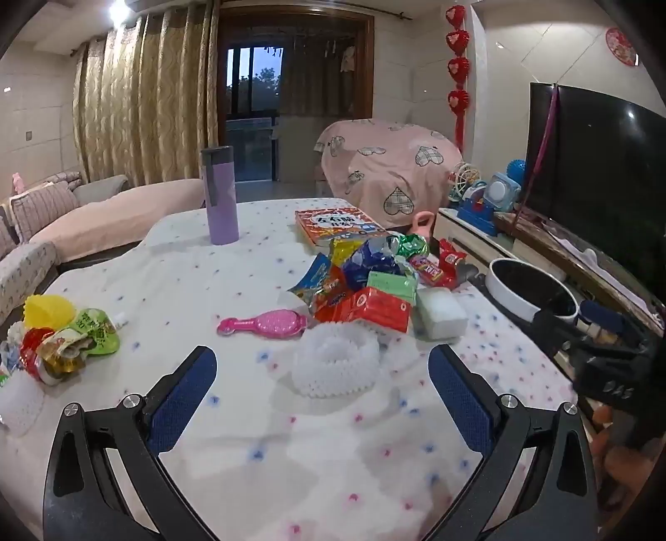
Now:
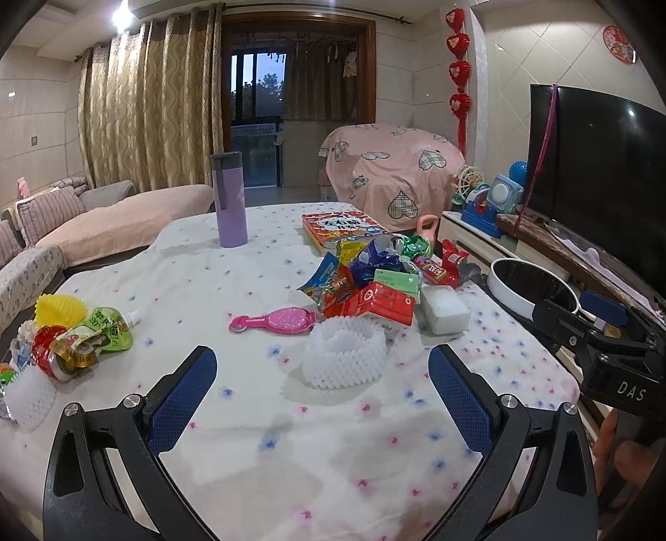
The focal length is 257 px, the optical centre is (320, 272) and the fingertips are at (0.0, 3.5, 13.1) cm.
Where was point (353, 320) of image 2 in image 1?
[345, 326]
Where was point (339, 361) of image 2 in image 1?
[330, 369]
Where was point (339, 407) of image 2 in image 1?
[329, 417]
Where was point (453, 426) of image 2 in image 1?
[451, 430]
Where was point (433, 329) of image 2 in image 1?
[429, 334]
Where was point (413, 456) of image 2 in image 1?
[406, 469]
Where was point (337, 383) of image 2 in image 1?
[328, 391]
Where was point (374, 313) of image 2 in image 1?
[367, 319]
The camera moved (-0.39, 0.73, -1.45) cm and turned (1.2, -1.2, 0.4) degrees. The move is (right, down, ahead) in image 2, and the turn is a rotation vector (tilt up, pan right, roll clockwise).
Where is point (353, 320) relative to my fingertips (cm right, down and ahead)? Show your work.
In image 1: (345, 326)
Lens distortion: small
Without the rotation = (345, 326) rotated by (-1.2, 1.2, -0.4) degrees = (351, 332)
Shift in y = 332 − 320 = 12 px
Pixels from centre = 332 − 272 = 60 px
Depth = (focal length × move down − pixels from centre × move ahead) / shift = (257 × 0.73 − 60 × (-1.45)) / 12 = (187.61 − (-87)) / 12 = 274.61 / 12 = 22.9 cm
Right of the camera = (x − centre x) × depth / focal length = (353 − 320) × 22.9 / 257 = 2.9 cm
Down from the camera = (y − centre y) × depth / focal length = (320 − 272) × 22.9 / 257 = 4.3 cm
Offset = (right, down, depth) − fingertips = (2.9, 4.3, 22.9) − (0.0, 3.5, 13.1) = (2.9, 0.8, 9.8) cm
Between the fingers? no
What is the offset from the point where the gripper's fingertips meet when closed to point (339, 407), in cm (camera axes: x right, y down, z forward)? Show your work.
In image 1: (329, 417)
Lens distortion: too large to triangulate
Depth ≈ 20.9 cm
Right of the camera ≈ 1.7 cm
Down from the camera ≈ 12.2 cm
Offset = (right, down, depth) − fingertips = (1.7, 12.2, 20.9) − (0.0, 3.5, 13.1) = (1.7, 8.7, 7.8) cm
Between the fingers? no
